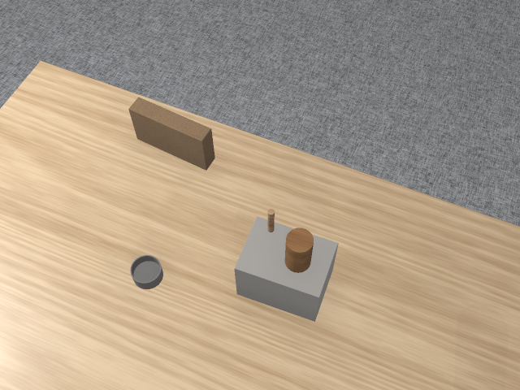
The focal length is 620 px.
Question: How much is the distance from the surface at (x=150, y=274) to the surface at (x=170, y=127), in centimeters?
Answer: about 20.0 cm

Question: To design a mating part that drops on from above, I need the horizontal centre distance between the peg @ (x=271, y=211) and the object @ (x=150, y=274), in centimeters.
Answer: about 16.1 cm

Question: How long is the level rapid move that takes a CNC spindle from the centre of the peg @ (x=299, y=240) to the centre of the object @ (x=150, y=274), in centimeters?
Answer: about 19.1 cm

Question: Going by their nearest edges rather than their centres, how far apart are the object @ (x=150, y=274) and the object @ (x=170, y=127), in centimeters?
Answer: about 15.7 cm

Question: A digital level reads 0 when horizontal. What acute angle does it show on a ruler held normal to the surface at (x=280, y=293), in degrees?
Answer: about 0 deg

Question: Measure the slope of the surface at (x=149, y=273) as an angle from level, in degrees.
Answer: about 0 deg

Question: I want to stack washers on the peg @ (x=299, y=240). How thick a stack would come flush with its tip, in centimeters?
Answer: about 5.3 cm

